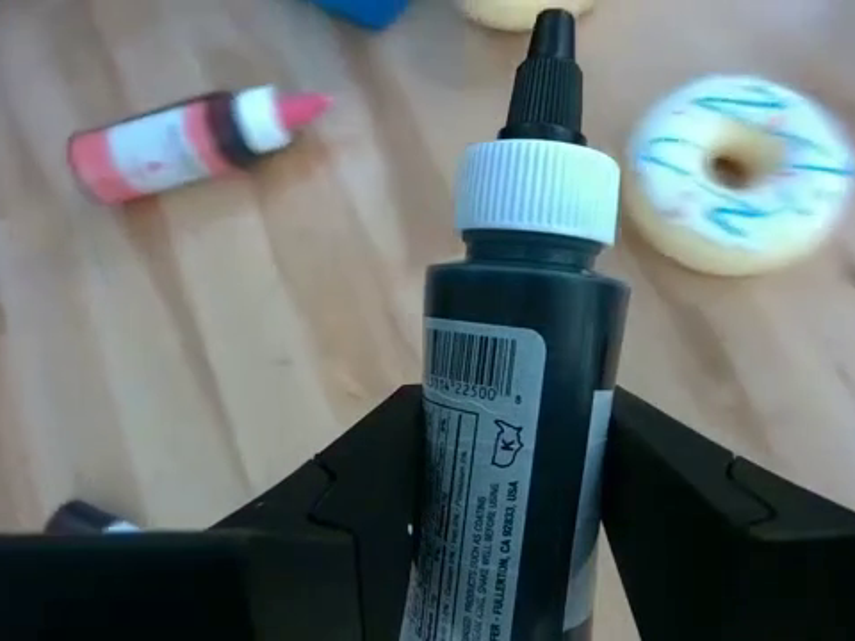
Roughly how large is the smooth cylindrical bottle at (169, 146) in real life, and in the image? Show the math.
Physical size ≈ 11.8 cm
Opposite edges: (76, 173), (329, 100)
Size in pixels = √((329 − 76)² + (173 − 100)²) = 263 px
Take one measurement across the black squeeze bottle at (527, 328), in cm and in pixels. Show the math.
Physical size ≈ 3.0 cm
Opposite edges: (427, 321), (621, 335)
Size in pixels = √((621 − 427)² + (335 − 321)²) = 195 px
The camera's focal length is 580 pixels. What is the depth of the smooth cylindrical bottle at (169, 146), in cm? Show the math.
Depth = focal length × physical size / size in pixels = 580 × 11.8 / 263 = 26.0 cm
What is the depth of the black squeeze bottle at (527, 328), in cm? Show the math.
Depth = focal length × physical size / size in pixels = 580 × 3.0 / 195 = 8.9 cm
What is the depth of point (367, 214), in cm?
26.6
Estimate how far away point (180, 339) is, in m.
0.26
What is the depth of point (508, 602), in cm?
8.5
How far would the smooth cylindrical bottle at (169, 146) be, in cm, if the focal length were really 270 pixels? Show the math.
Depth = focal length × physical size / size in pixels = 270 × 11.8 / 263 = 12.1 cm
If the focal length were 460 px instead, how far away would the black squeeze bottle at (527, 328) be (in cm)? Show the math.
Depth = focal length × physical size / size in pixels = 460 × 3.0 / 195 = 7.1 cm
